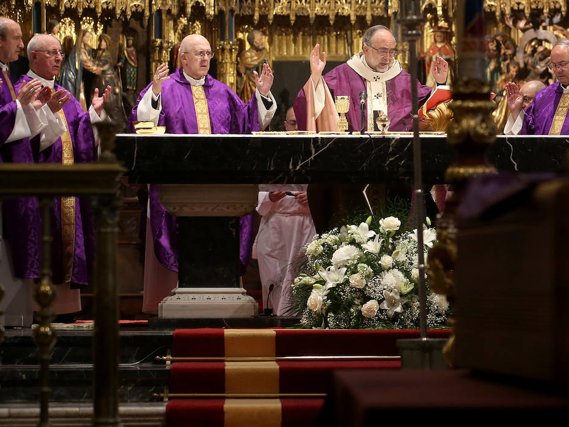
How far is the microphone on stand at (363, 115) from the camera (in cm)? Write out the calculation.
Edge pixels: (363, 91), (363, 133)
True size ≈ 26.3 cm
Size in pixels = 133 − 91 = 42 px
Focal length ≈ 2270 px
Distance = focal length × true size ÷ size in pixels = 2270 × 26.3 ÷ 42 = 1421.5 cm
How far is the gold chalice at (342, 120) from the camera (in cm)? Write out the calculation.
Edge pixels: (342, 95), (342, 131)
True size ≈ 22.7 cm
Size in pixels = 131 − 95 = 36 px
Distance = focal length × true size ÷ size in pixels = 2270 × 22.7 ÷ 36 = 1431.4 cm
